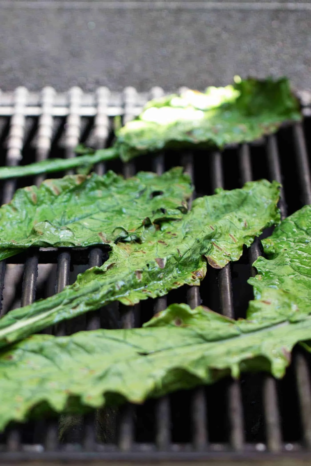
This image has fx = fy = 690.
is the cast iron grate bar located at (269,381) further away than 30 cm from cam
yes
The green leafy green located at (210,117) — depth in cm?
52.0 cm
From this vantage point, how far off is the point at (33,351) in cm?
36.9 cm
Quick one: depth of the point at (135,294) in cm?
39.9 cm
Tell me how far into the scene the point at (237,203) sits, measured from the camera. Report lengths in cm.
45.0 cm
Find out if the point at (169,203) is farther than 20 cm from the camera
yes
